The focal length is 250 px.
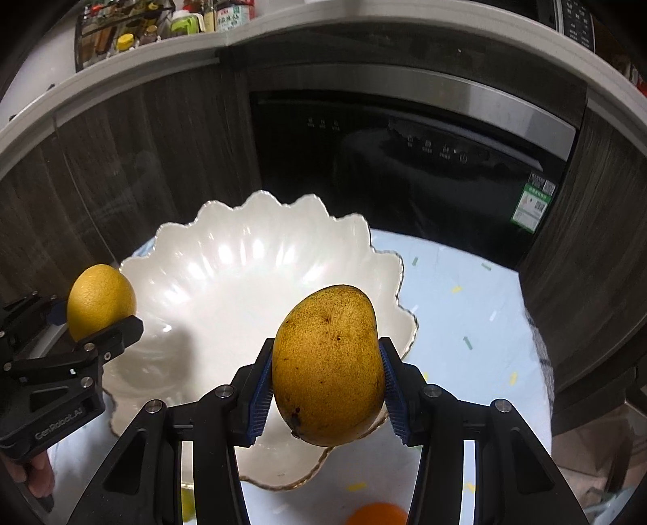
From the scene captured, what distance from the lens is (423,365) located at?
20.6 centimetres

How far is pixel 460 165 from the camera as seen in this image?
11.41 inches

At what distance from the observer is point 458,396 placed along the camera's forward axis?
181 millimetres

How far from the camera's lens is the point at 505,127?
210mm

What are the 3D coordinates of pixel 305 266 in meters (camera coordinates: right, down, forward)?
(-0.023, -0.013, 0.263)

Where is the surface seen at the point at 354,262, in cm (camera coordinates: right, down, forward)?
(2.5, -1.6, 23.4)

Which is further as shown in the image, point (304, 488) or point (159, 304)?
point (159, 304)

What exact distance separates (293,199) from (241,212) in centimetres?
31.2

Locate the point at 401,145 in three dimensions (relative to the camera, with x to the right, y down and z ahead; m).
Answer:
(0.112, -0.202, 0.327)

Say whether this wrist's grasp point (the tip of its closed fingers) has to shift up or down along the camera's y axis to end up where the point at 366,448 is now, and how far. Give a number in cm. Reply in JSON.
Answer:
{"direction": "down", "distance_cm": 9.6}

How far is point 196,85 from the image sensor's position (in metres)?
0.335

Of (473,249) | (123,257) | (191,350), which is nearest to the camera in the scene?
(191,350)

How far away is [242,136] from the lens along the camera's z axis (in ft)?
1.628

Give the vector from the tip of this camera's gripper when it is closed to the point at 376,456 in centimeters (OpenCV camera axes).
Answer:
(3.7, 10.2, 2.6)

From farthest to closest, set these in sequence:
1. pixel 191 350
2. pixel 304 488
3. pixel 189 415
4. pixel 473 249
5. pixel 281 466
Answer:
pixel 473 249
pixel 191 350
pixel 304 488
pixel 281 466
pixel 189 415

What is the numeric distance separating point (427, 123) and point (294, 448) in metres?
0.395

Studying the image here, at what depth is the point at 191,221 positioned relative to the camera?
50.9cm

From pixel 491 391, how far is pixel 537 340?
0.097m

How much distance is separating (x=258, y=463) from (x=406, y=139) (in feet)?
1.349

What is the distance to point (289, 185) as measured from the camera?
0.534 metres

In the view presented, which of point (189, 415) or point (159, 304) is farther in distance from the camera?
point (159, 304)

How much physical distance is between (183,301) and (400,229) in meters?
0.370

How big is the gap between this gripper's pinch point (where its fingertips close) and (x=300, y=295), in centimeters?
12.9

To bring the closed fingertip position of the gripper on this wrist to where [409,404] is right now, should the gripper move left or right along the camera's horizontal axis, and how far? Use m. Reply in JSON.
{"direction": "right", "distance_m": 0.024}

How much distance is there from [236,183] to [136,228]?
0.275m

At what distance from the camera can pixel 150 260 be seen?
8.84 inches

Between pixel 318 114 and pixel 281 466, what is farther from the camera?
pixel 318 114
